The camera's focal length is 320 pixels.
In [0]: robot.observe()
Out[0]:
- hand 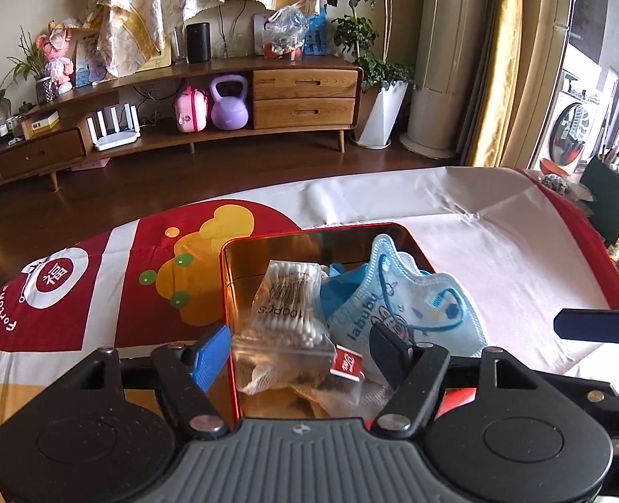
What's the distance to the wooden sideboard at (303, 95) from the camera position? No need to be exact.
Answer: 135cm
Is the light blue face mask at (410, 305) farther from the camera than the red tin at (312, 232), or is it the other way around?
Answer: the red tin
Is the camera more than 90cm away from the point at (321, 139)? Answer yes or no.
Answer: yes
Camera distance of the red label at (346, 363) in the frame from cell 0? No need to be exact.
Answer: 20cm
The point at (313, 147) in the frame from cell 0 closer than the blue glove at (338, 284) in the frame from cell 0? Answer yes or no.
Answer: no
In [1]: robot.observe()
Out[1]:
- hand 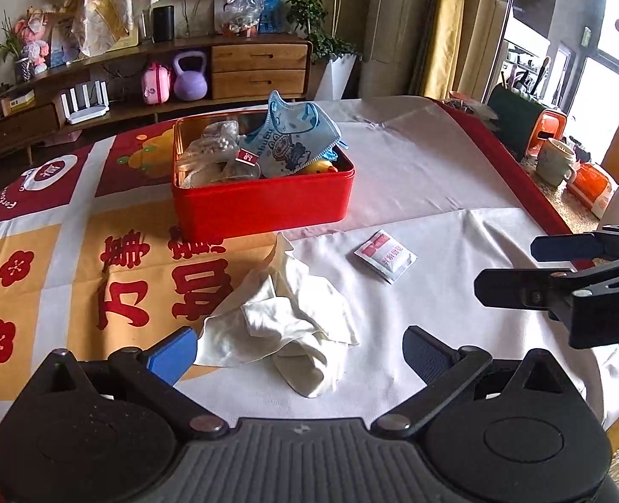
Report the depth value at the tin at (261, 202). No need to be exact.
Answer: 29cm
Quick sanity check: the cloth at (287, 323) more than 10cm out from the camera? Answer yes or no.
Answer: yes
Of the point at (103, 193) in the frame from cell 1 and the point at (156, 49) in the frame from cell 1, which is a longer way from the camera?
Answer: the point at (156, 49) in the frame from cell 1
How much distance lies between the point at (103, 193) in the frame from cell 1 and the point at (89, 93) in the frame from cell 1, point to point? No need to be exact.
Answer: 151cm
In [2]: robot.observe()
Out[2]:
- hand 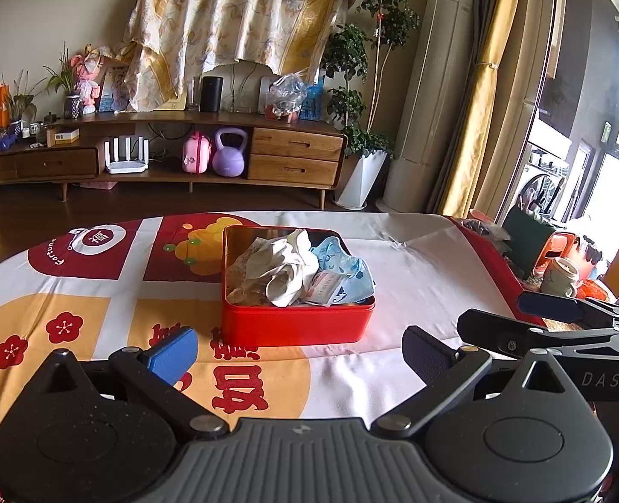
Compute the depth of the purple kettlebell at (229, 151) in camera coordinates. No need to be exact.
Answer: 158cm
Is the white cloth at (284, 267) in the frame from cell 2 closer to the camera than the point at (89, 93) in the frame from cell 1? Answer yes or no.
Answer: yes
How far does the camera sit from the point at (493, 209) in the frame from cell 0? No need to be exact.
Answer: 43cm
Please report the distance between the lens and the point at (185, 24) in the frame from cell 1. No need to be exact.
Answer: 136cm
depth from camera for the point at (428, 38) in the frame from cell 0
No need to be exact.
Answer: 130cm
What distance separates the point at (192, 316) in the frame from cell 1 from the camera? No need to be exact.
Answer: 24cm
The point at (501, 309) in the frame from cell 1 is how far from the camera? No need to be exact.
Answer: 28cm
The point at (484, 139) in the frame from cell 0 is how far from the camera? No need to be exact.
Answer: 139cm
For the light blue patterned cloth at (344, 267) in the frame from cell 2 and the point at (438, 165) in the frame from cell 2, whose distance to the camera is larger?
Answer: the point at (438, 165) in the frame from cell 2
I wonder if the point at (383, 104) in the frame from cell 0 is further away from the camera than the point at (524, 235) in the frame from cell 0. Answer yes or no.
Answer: yes
